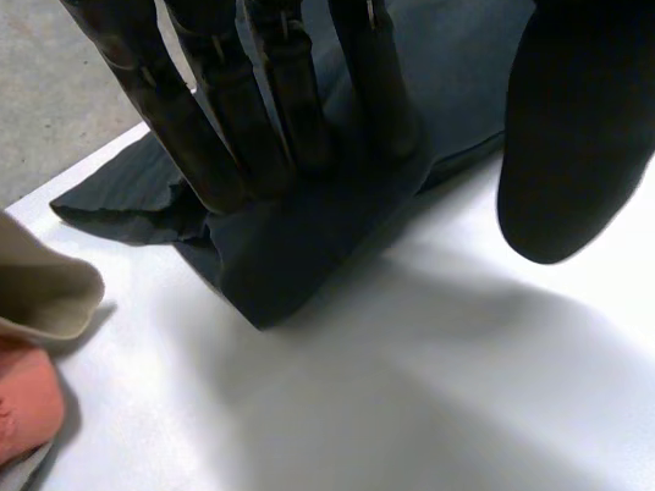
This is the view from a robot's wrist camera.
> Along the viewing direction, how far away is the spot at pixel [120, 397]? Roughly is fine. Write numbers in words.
eighteen centimetres
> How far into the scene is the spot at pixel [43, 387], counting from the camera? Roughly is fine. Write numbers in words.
seventeen centimetres
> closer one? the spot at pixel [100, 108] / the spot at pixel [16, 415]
the spot at pixel [16, 415]
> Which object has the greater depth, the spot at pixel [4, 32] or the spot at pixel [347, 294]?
the spot at pixel [4, 32]
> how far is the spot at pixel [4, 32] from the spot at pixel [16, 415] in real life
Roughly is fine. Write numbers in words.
fifty-two centimetres
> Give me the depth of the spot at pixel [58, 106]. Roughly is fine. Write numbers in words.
fifty-six centimetres
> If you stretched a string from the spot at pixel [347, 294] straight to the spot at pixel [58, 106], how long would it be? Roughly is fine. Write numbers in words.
fifty-three centimetres
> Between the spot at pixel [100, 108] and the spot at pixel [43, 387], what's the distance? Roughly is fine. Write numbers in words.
fifty centimetres
